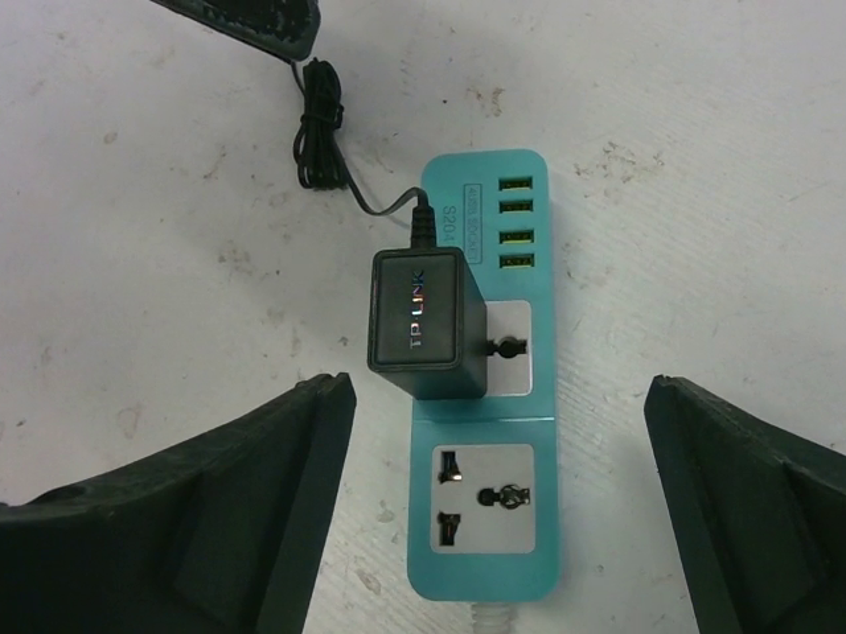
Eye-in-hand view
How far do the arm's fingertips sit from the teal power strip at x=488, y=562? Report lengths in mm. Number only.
65
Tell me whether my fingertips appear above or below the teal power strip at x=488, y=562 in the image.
above
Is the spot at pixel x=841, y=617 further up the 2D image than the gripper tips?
no
